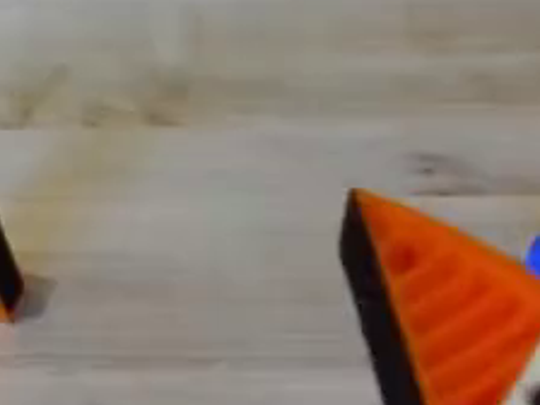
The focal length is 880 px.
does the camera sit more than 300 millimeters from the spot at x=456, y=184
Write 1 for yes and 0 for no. 1
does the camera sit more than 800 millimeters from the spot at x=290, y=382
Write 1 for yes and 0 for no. 0
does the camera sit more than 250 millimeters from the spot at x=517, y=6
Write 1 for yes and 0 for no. 1
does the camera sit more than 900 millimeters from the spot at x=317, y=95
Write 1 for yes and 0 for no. 0
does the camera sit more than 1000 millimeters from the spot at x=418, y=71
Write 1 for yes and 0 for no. 0
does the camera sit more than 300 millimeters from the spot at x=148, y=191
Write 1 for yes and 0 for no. 1
